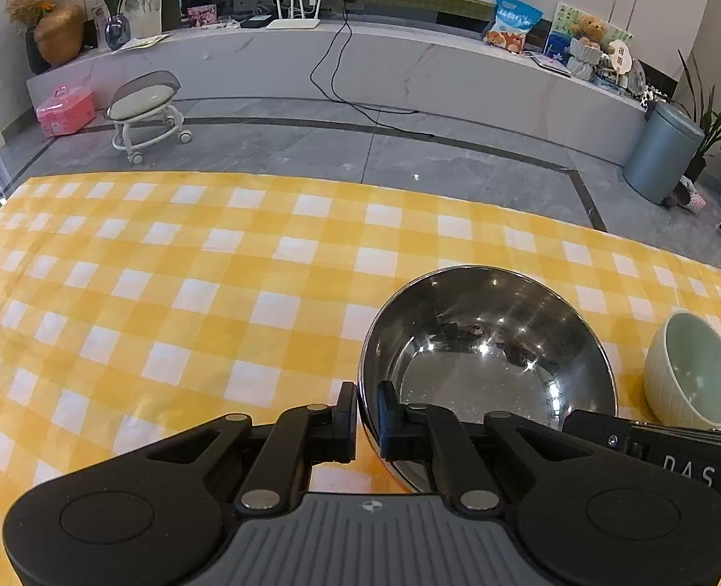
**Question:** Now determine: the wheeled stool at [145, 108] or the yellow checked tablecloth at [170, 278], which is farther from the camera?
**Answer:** the wheeled stool

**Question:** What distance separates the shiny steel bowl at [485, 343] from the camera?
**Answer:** 18.5 centimetres

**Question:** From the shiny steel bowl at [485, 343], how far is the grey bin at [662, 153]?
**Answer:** 146.6 centimetres

